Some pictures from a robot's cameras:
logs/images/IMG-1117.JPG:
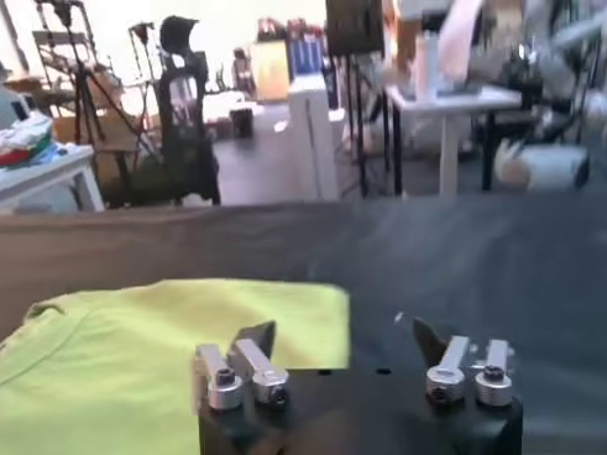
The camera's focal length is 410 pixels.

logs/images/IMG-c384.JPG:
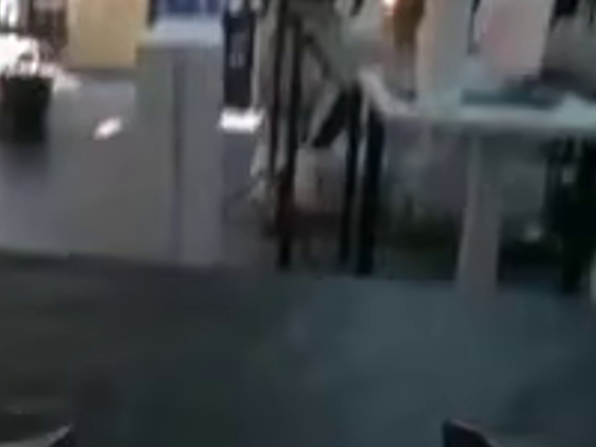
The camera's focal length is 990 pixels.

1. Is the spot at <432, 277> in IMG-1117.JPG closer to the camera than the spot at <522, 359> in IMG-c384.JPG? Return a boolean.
True
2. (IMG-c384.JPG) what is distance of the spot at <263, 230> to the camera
3885 millimetres.
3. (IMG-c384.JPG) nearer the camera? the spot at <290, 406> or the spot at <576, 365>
The spot at <290, 406>.
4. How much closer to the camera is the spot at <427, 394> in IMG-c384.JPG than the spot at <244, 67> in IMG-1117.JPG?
6688 millimetres.
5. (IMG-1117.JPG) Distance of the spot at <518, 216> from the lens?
481 millimetres.
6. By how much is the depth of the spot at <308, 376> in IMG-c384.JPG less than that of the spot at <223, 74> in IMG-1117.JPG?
6703 millimetres.
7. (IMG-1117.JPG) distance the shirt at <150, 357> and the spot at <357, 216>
324 millimetres.
